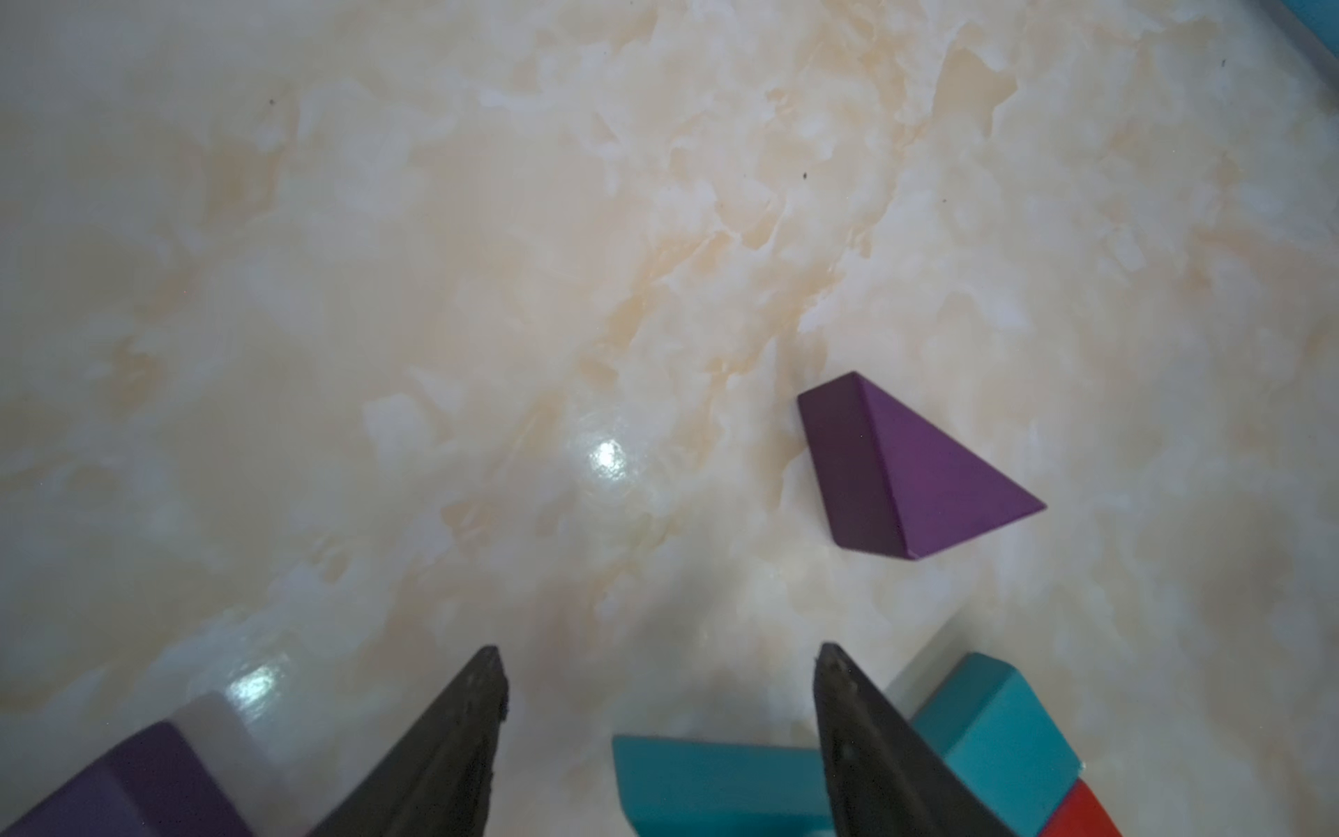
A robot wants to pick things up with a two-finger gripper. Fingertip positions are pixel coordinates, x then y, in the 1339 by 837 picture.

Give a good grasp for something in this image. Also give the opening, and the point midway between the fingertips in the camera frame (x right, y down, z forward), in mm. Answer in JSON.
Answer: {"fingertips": [[876, 373], [913, 581]], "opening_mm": 53, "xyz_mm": [64, 17, 129]}

